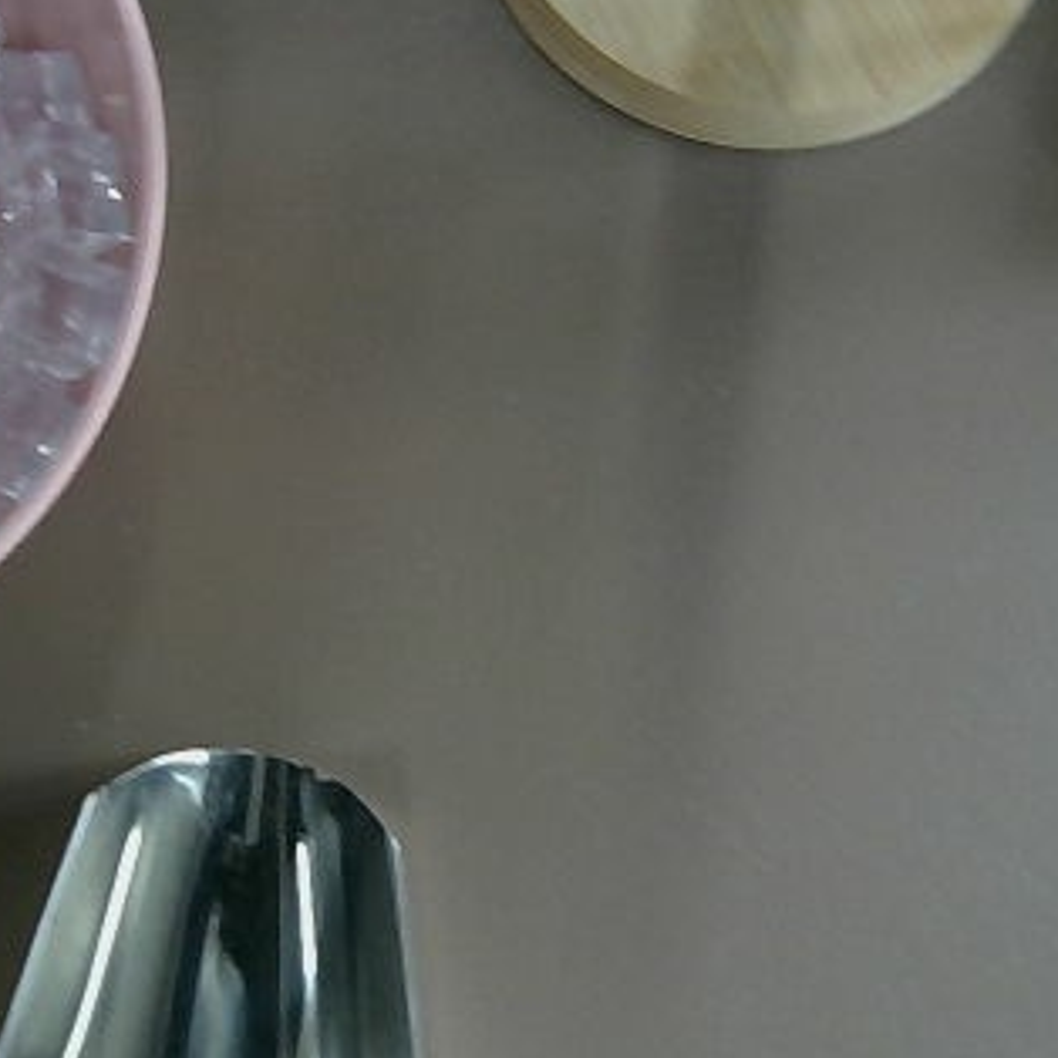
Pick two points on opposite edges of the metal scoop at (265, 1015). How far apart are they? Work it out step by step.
Real size ≈ 8.9 cm
Endpoints: (8, 1015), (412, 1015)
Size in pixels = 412 - 8 = 404 px
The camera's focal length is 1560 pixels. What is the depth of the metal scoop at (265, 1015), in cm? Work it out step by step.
Distance = focal length * real size / size in pixels = 1560 * 8.9 / 404 = 34.4 cm
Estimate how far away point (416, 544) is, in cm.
38.4
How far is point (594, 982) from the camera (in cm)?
37.2
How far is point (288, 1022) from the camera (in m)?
0.350
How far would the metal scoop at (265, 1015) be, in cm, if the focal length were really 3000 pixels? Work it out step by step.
Distance = focal length * real size / size in pixels = 3000 * 8.9 / 404 = 66.1 cm
